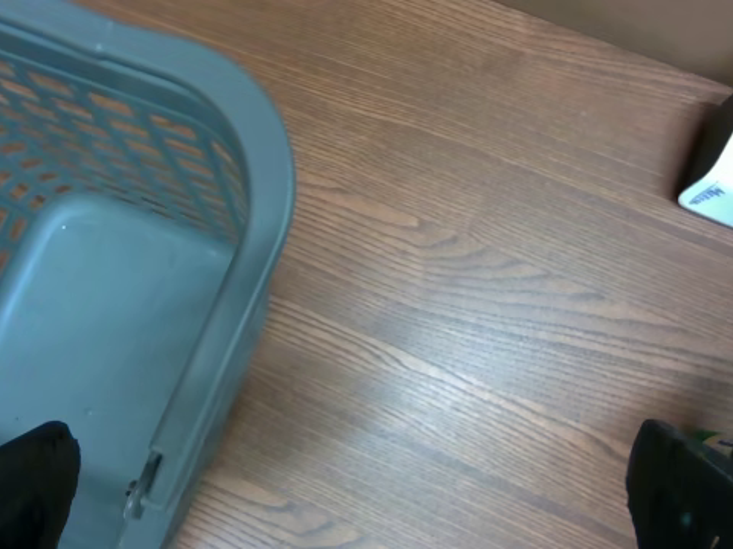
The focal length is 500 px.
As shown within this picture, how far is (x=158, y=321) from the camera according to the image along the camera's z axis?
0.431 meters

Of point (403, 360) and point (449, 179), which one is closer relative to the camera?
point (403, 360)

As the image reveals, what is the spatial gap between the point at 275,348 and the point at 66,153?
233mm

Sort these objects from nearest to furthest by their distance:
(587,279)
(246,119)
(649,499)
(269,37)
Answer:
(649,499)
(246,119)
(587,279)
(269,37)

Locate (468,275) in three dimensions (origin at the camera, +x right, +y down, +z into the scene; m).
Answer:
(0.095, 0.001, 0.475)

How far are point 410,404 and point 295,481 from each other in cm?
12.2

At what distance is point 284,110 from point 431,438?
0.346 meters

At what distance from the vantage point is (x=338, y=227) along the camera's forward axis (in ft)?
1.569

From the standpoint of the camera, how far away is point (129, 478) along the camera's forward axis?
0.407 metres

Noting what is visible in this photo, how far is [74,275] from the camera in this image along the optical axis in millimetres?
435

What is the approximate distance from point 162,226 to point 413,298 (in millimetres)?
240

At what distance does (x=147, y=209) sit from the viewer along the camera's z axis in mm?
435

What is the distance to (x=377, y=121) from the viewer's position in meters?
0.500

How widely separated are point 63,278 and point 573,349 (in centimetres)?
47.1

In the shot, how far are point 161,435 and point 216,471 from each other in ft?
0.968

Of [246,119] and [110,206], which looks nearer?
[246,119]

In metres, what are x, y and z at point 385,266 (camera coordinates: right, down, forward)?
(0.017, -0.008, 0.473)

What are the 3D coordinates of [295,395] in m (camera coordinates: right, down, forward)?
(-0.065, 0.110, 0.448)

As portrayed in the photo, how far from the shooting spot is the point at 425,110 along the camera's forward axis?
0.504 metres

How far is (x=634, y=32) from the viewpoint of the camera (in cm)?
51.0

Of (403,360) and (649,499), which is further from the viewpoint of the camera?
(403,360)

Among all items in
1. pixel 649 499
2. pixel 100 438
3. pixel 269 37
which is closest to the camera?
pixel 649 499

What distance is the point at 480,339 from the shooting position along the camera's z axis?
465 millimetres
